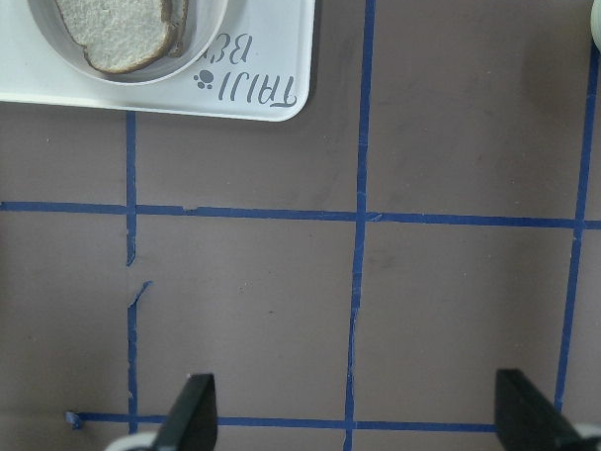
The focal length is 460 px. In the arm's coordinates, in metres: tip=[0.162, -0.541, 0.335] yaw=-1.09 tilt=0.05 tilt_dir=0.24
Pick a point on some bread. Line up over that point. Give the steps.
Bread: pixel (115, 17)
Going straight down, the gripper lands at: (326, 250)
Gap right in the image ≈ -0.195 m
Gap up in the image ≈ 0.235 m
Image right, in the arm's axes = (cos(yaw), sin(yaw)) = (cos(-1.09), sin(-1.09)) = (0.462, -0.887)
Image up, in the arm's axes = (-sin(yaw), cos(yaw)) = (0.887, 0.462)
Move = gap right · image right + gap up · image up = -0.195 · (0.462, -0.887) + 0.235 · (0.887, 0.462) = (0.118, 0.282) m
Target = tip + move = (0.162, -0.541) + (0.118, 0.282) = (0.280, -0.259) m
Length of the move = √(0.118² + 0.282²) = 0.306 m
Lined up before moving (within 0.02 m)? 0.306 ≥ 0.02, so no
